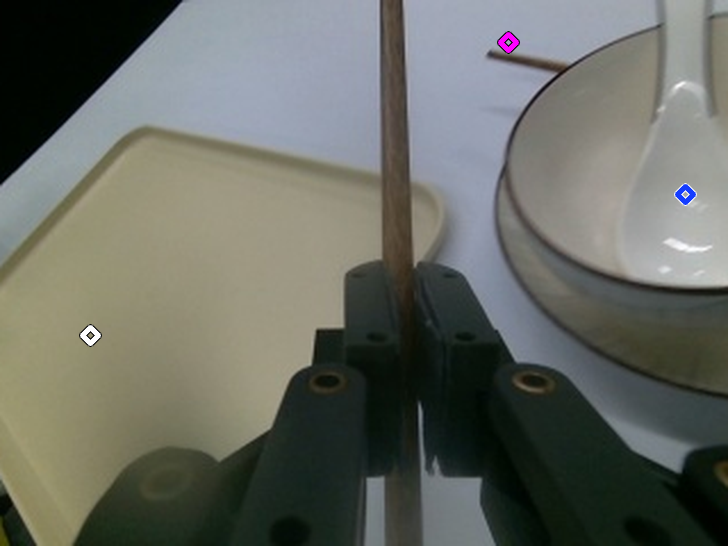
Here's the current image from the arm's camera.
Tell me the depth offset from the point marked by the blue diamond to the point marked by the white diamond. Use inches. 6.5 inches
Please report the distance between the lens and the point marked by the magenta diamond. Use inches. 13.2 inches
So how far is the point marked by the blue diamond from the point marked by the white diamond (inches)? 14.3 inches
